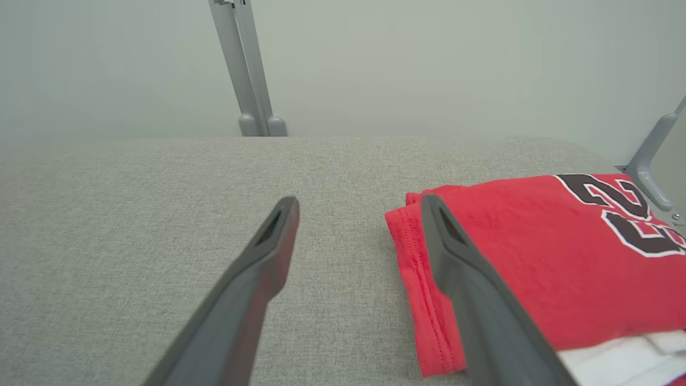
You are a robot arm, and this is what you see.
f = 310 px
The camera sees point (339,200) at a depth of 30.5 centimetres.
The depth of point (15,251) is 26.8 centimetres.
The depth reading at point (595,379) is 15.2 centimetres.
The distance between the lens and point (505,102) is 65.1 centimetres.
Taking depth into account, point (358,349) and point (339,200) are 13.9 centimetres apart.
